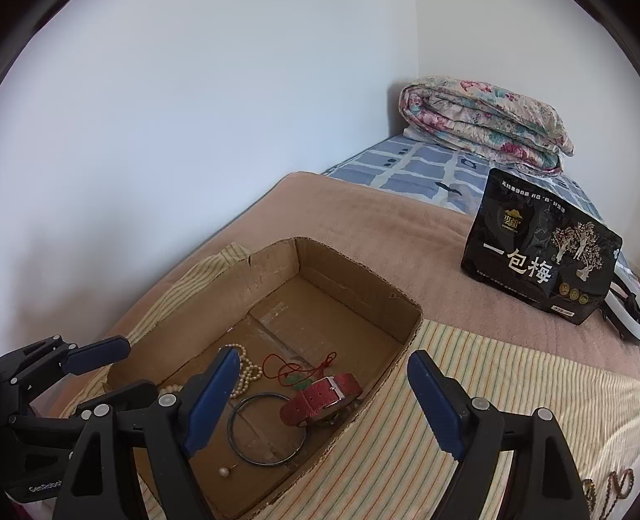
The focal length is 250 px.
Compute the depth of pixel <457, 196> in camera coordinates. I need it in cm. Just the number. 50.8
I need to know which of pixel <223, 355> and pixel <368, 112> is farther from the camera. pixel <368, 112>
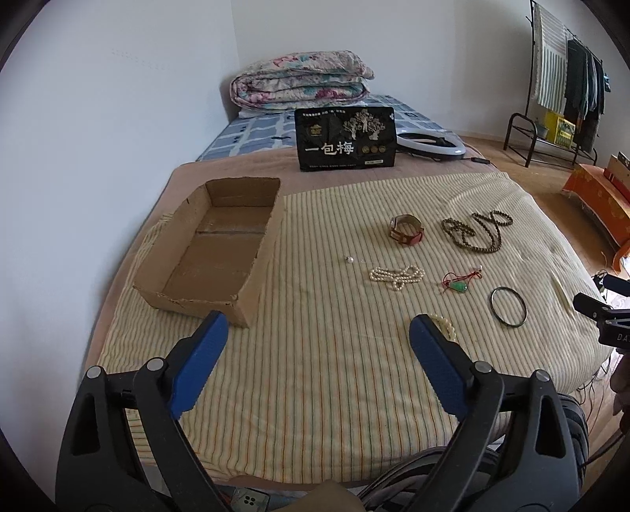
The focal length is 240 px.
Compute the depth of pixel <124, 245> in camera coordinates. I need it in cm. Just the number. 41.2
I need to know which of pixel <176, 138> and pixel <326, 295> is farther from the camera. pixel <176, 138>
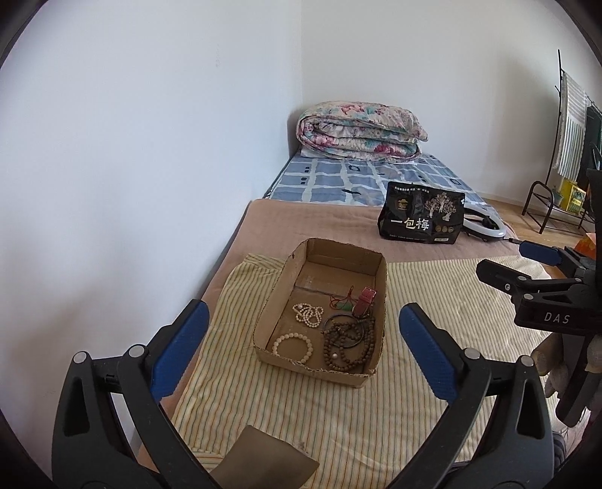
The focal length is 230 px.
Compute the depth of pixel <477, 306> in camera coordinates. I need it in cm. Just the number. 37.7
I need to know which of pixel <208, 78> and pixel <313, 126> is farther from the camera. pixel <313, 126>
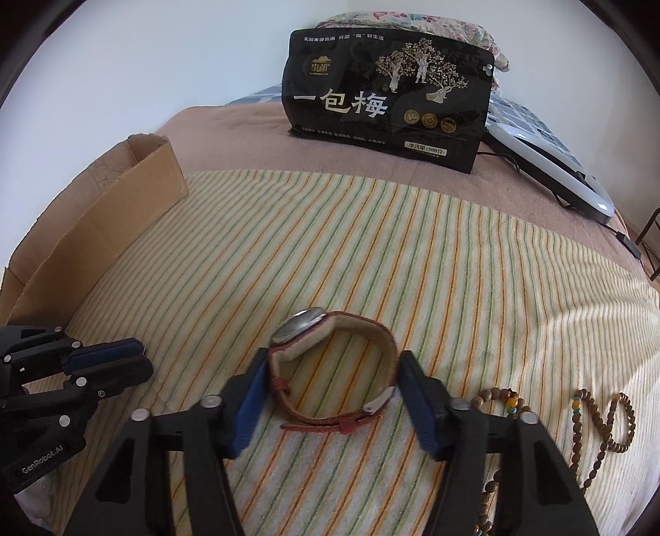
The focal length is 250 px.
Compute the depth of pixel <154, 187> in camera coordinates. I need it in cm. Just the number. 17.6
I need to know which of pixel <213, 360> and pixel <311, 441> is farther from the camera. pixel <213, 360>
